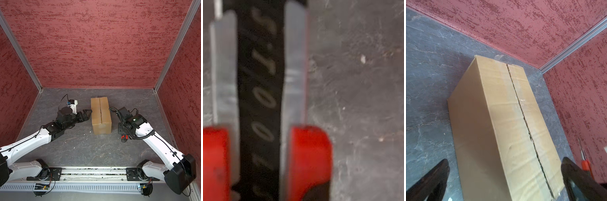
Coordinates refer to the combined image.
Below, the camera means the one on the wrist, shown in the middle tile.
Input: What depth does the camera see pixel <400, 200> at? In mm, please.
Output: 242 millimeters, roughly.
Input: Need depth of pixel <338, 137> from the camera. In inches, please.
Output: Looks like 9.3 inches.
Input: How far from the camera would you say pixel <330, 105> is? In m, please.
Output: I'd say 0.234 meters.
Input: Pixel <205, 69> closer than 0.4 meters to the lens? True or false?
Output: true
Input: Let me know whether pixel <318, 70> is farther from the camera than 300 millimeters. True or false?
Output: false
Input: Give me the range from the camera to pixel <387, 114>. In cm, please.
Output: That's 24.1 centimeters.
